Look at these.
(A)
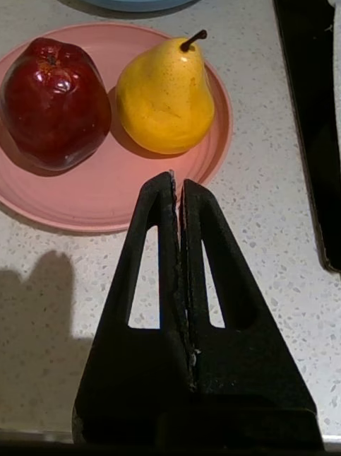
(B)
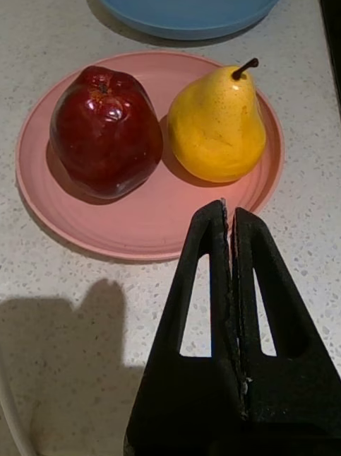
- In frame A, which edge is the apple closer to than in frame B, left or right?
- left
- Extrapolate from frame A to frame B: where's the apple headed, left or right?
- right
